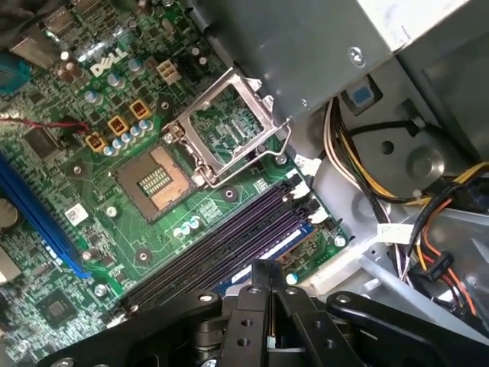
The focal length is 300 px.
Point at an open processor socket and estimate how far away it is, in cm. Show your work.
Pixel: (157, 180)
Edges: (135, 157), (173, 207)
Size in the image = √((173 - 135)² + (207 - 157)²) = 63 px
Real size ≈ 4.2 cm
Depth = focal length × real size / size in the image = 300 × 4.2 / 63 = 20.0 cm
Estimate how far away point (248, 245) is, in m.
0.21
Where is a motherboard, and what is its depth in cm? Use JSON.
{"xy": [69, 176], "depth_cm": 20.7}
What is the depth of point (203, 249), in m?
0.21
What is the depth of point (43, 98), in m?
0.20
